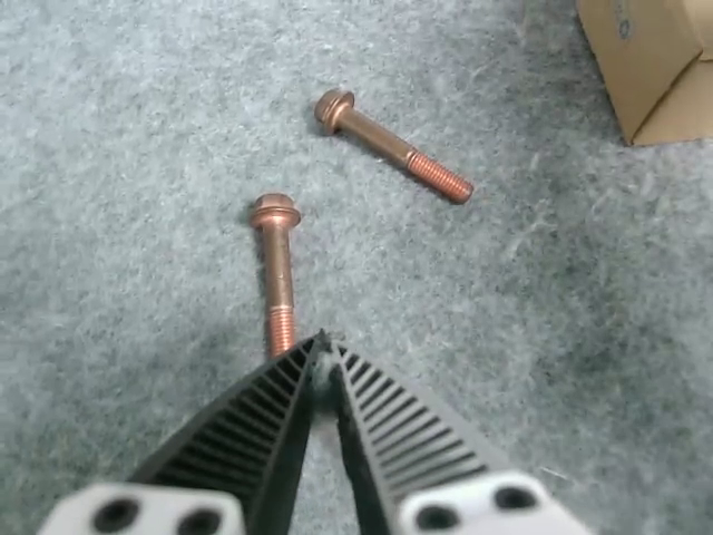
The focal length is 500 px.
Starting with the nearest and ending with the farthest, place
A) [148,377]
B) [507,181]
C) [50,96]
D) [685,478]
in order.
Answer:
[685,478] < [148,377] < [507,181] < [50,96]

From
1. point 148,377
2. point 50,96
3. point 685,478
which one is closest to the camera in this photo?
point 685,478

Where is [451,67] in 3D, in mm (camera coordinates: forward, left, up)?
(236, -45, 93)

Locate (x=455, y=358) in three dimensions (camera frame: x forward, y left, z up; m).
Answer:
(0.183, -0.036, -0.034)

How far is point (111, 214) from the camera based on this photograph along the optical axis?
0.720 feet

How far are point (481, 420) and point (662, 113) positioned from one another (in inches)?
5.23

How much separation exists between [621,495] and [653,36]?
6.30 inches

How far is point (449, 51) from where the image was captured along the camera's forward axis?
0.239 metres

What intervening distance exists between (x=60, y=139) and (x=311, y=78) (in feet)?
0.401

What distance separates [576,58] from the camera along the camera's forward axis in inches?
9.12

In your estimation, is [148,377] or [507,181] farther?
[507,181]

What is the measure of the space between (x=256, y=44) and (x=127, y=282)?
134mm

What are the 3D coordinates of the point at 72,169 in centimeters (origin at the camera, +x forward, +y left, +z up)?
(23.1, 13.0, 4.4)

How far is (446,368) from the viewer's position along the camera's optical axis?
0.597ft

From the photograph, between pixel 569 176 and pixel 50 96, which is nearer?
pixel 569 176

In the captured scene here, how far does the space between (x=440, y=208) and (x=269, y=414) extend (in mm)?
132

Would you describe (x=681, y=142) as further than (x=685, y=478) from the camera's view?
Yes

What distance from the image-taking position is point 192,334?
0.194m

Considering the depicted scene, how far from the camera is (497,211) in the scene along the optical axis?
0.672 feet

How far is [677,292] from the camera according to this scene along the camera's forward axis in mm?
186

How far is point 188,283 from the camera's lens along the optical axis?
0.666 ft

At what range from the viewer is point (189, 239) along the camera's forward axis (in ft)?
0.693

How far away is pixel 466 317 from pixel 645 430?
0.226 feet
